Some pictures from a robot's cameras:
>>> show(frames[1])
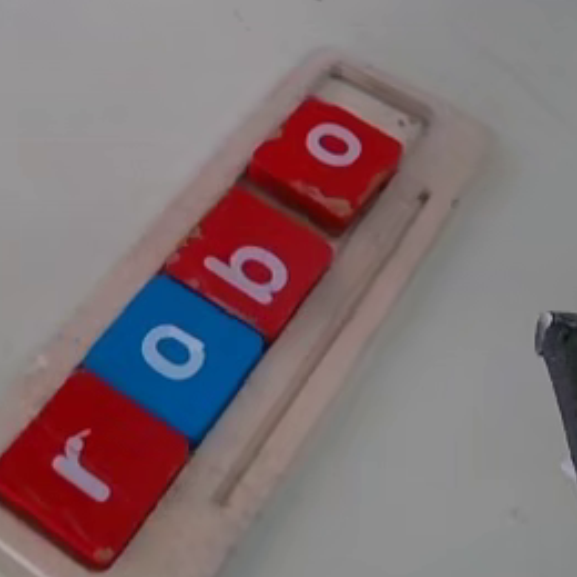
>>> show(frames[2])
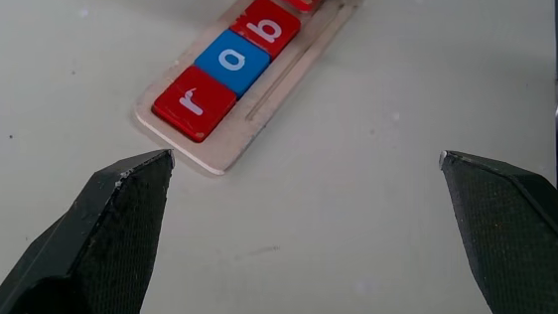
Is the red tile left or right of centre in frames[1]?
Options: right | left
left
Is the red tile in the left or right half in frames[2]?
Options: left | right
left
